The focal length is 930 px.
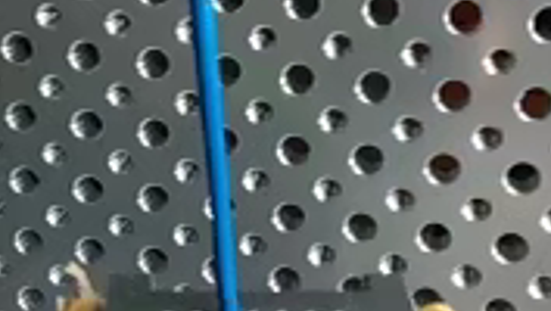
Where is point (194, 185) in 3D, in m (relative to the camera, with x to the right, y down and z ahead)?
(-0.023, 0.008, 0.265)

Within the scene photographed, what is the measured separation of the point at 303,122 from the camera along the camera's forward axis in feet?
0.827

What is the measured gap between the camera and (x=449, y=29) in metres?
0.236

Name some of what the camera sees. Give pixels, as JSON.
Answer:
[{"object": "blue cable", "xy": [207, 35]}]

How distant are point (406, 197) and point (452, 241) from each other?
17mm

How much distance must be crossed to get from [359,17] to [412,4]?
0.044 ft

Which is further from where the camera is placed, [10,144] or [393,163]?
[10,144]

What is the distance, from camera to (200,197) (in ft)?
0.872

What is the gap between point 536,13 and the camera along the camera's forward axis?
233mm

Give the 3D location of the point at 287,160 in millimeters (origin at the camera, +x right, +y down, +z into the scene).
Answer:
(3, 1, 259)

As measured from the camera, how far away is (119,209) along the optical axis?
272 millimetres

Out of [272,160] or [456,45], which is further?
[272,160]

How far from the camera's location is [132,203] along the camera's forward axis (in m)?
0.271

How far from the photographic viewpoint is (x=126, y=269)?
11.00 inches

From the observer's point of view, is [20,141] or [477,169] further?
[20,141]

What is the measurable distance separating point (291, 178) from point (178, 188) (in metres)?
0.033

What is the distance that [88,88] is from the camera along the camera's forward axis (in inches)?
10.29
